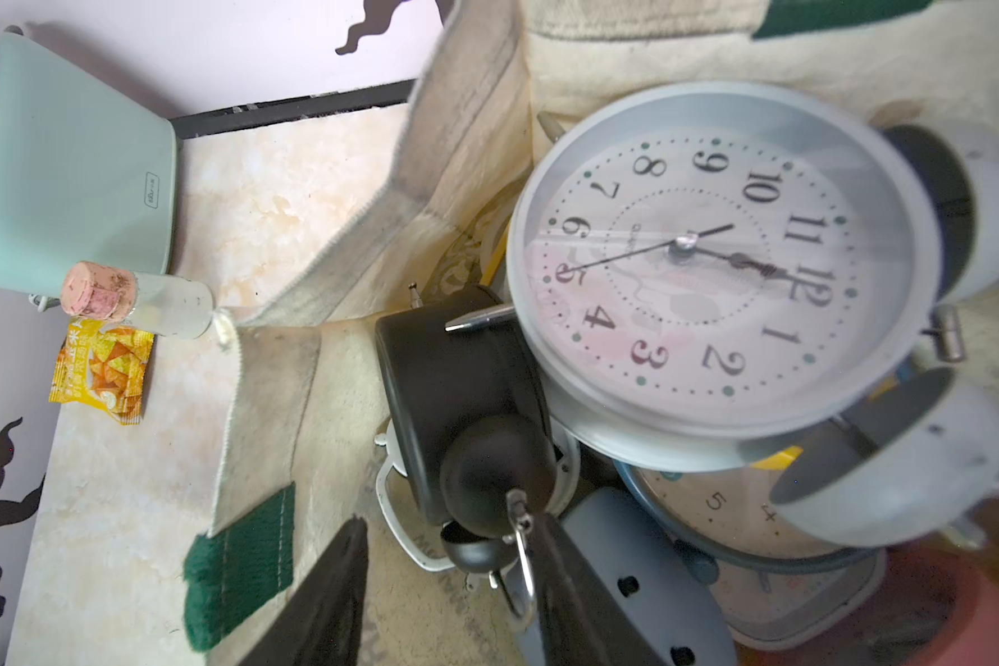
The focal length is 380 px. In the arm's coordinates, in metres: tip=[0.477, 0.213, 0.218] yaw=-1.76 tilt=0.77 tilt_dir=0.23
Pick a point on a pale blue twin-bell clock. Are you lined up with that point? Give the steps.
Pale blue twin-bell clock: pixel (710, 256)
Going straight down, the gripper lands at: (550, 459)
Offset right in the picture: about 0.070 m
Offset up in the picture: about 0.069 m
Picture right, in the arm's axes = (cos(yaw), sin(yaw)) = (cos(-1.76), sin(-1.76)) = (-0.188, -0.982)
Picture up, in the arm's axes = (-sin(yaw), cos(yaw)) = (0.982, -0.188)
Move = offset right * picture right + offset up * picture up = 0.070 * (-0.188, -0.982) + 0.069 * (0.982, -0.188) = (0.055, -0.082) m
Target = tip + move = (0.477, 0.213) + (0.055, -0.082) = (0.532, 0.131) m
Distance to move = sqrt(0.055^2 + (-0.082)^2) = 0.099 m
Lined up (within 0.02 m)? 0.099 >= 0.02, so no
